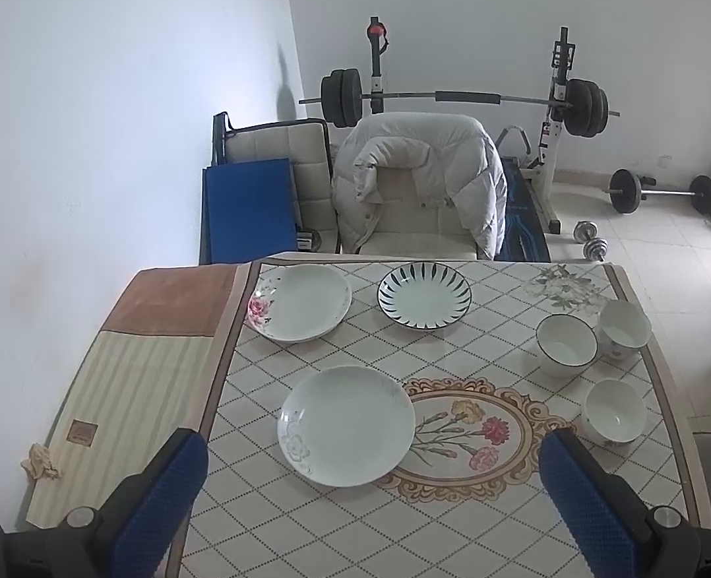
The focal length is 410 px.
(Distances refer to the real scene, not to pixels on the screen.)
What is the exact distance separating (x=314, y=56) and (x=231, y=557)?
2.411 metres

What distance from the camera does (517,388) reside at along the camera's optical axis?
0.615 meters

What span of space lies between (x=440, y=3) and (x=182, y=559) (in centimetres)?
248.6

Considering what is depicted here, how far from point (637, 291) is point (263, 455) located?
189.9cm

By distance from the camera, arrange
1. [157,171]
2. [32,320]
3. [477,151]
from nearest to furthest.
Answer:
1. [32,320]
2. [157,171]
3. [477,151]

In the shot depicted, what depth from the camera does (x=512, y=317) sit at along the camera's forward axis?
0.723 metres

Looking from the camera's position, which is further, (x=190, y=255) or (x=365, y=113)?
(x=365, y=113)

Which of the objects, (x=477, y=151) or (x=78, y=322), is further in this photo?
(x=477, y=151)

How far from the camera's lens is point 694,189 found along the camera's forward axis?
2110 mm

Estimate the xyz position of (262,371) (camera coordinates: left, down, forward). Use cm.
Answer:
(16.5, 14.5, 69.5)

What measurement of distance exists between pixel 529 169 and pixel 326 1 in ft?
5.115

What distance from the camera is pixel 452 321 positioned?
72.3 cm

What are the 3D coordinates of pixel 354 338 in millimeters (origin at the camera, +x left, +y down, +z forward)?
(2, 90, 728)

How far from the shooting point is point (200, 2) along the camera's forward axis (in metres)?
1.056

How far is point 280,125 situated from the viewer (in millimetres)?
1308

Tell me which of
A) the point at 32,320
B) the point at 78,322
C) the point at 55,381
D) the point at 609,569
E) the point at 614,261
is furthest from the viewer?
the point at 614,261

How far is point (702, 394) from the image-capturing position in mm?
1201

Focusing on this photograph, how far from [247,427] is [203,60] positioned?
1.195 meters

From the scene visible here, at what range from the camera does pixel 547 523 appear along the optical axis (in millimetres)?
446

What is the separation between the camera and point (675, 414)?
0.520m

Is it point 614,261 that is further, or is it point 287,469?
point 614,261

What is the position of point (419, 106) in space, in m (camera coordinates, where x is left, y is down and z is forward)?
(-0.348, -1.021, 2.078)

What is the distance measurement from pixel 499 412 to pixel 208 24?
1460mm
